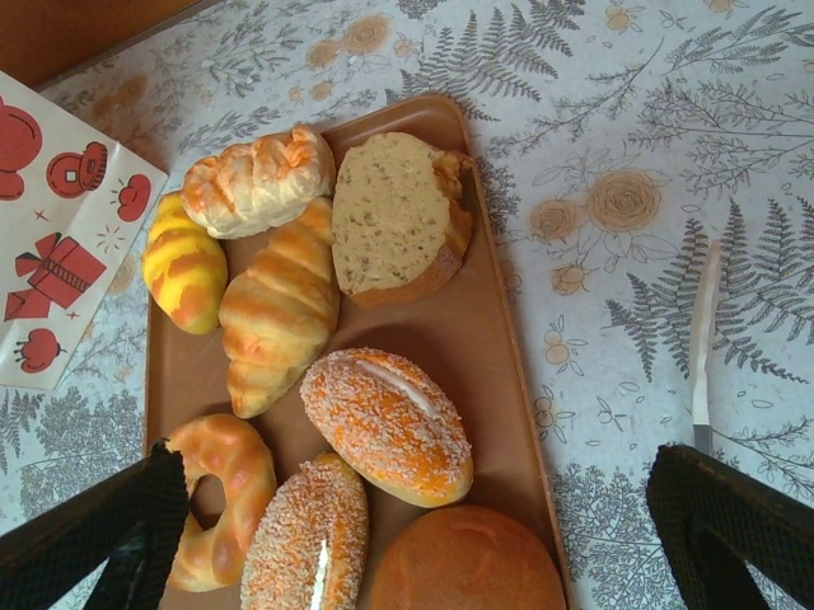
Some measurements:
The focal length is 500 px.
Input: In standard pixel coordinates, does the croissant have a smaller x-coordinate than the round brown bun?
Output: yes
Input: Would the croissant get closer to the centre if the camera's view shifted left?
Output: yes
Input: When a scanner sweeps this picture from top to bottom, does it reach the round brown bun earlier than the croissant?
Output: no
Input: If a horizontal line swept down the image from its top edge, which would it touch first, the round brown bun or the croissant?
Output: the croissant
